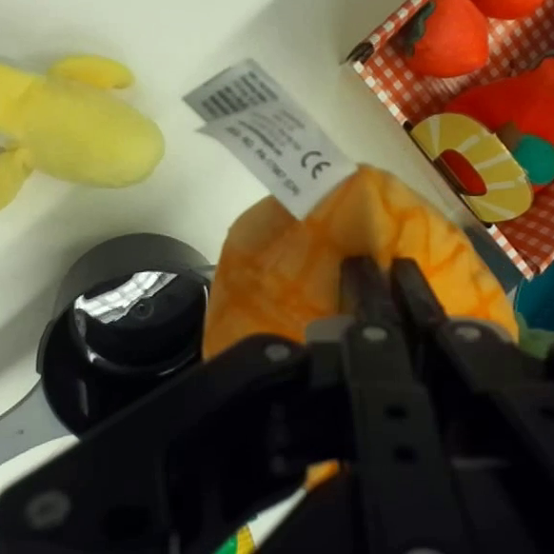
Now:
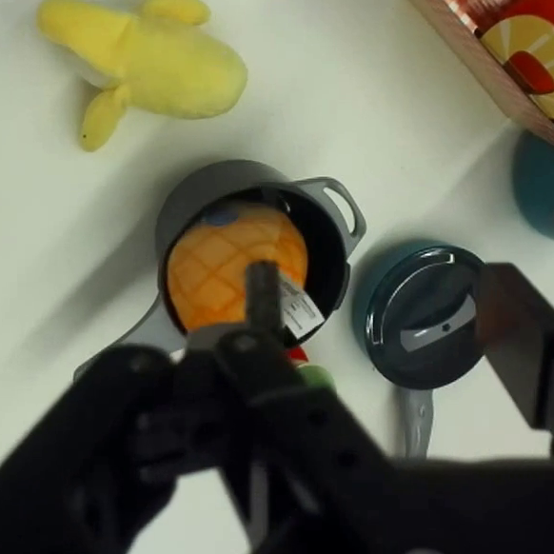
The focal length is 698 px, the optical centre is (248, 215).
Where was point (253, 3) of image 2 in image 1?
[183, 71]
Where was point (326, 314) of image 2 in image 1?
hidden
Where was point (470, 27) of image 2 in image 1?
[399, 118]
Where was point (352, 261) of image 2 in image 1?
hidden
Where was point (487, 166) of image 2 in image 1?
hidden
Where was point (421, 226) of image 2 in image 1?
hidden
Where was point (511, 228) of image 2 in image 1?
hidden
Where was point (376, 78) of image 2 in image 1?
hidden
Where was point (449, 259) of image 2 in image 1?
hidden
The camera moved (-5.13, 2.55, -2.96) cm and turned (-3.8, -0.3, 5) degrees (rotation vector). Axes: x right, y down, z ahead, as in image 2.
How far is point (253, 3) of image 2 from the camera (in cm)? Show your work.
Same point in image 1: (183, 71)
Lens distortion: small
With the camera's turn undone = (183, 71) rotated by (3.8, 0.3, -5) degrees = (171, 28)
Shift in x = 171 - 253 = -82 px
Pixels from centre = 171 - 248 = -77 px
Depth = (focal length * move right - pixels from centre * move ahead) / shift = (698 * (-5.13) - (-77) * (-2.96)) / (-82) = (-3580.74 - 227.92) / (-82) = -3808.66 / (-82) = 46.4 cm
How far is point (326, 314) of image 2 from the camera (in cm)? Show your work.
Same point in image 1: hidden, so can't triangulate
Depth ≈ 44.3 cm
